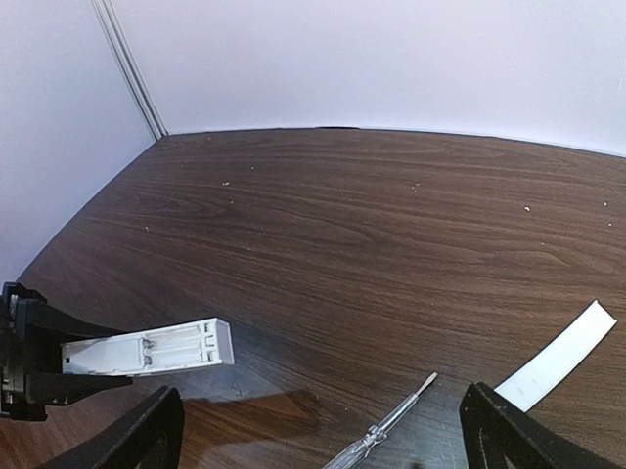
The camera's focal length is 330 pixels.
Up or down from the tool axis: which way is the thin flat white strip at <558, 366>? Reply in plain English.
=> In the end effector's frame, pointing straight at the thin flat white strip at <558, 366> requires the gripper to move down.
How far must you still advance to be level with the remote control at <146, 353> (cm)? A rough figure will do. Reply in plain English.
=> Only counting the approach direction, the remote control at <146, 353> is forward of the fingertip plane by 8 cm.
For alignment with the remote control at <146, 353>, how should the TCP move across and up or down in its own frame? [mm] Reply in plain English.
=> In gripper coordinates, pointing the fingers straight at the remote control at <146, 353> calls for a shift of 117 mm left and 65 mm down.
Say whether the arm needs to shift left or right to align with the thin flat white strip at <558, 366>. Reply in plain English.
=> To bring the tool in line with the thin flat white strip at <558, 366>, nudge it right.
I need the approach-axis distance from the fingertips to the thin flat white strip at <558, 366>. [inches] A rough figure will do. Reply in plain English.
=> The approach depth from the fingertips to the thin flat white strip at <558, 366> is about 3 in.
